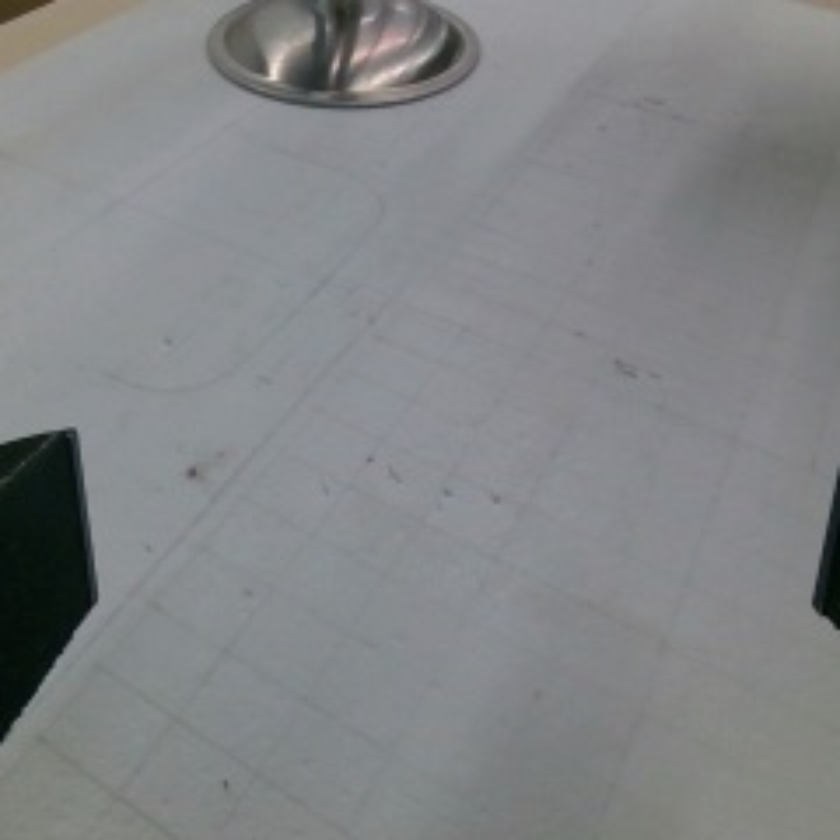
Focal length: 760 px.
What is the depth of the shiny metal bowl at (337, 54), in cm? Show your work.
Physical size ≈ 14.3 cm
Edge pixels: (211, 54), (477, 54)
Size in pixels = 477 - 211 = 266 px
Distance = focal length × physical size / size in pixels = 760 × 14.3 / 266 = 40.9 cm
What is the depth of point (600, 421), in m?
0.25
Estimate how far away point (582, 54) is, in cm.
43.0
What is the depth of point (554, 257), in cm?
30.3
